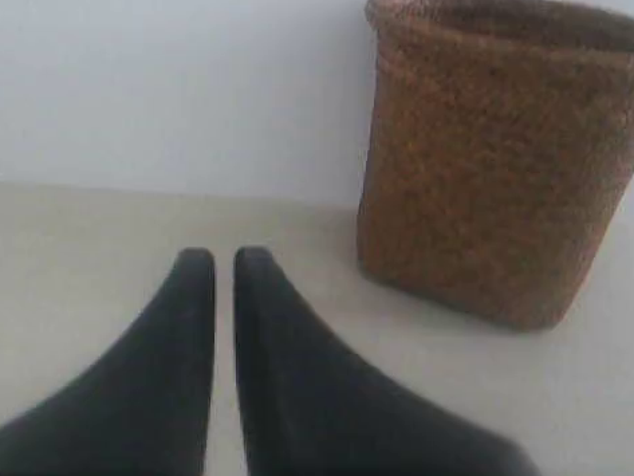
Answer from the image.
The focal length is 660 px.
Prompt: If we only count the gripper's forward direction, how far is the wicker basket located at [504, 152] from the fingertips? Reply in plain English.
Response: Measured along the approach axis, the fingertips are short of the wicker basket located at [504, 152] by 34.3 cm.

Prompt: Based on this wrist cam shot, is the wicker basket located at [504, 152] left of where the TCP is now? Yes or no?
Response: no

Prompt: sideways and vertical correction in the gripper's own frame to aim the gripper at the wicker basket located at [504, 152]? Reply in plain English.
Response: To center the wicker basket located at [504, 152] on the tool axis, the gripper moves 19.8 cm to the right and 10.2 cm down.

